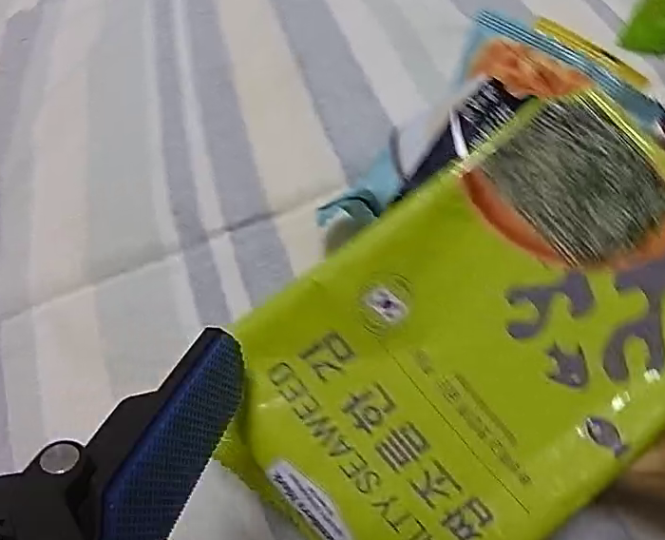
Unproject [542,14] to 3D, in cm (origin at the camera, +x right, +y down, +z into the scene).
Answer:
(10.2, -12.7, 25.7)

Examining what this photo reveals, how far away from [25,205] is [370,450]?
0.206 metres

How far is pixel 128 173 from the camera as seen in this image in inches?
9.74

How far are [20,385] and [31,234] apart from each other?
69 millimetres

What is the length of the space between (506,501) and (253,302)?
11.5 centimetres

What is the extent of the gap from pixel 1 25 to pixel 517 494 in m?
0.438

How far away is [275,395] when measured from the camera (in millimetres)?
133

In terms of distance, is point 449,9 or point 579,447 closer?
point 579,447

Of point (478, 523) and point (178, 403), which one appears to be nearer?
point (178, 403)

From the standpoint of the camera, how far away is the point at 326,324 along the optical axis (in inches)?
5.30

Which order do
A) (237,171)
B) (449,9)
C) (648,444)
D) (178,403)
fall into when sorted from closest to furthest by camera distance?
(178,403) < (648,444) < (237,171) < (449,9)

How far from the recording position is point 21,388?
20.4 cm

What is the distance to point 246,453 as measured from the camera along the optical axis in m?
0.134

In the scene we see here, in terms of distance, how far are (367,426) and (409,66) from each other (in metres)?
0.177

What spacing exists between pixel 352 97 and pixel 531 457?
175 millimetres

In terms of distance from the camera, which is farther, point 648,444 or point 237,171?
point 237,171

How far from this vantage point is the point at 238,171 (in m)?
0.236

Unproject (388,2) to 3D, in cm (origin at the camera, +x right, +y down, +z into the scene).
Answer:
(2.5, -13.7, 28.0)

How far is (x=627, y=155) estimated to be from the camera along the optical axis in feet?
0.431

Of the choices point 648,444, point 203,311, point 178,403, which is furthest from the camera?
point 203,311

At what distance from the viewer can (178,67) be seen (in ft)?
0.923

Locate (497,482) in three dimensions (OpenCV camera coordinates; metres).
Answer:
(0.035, 0.050, 0.125)

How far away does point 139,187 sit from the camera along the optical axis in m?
0.241
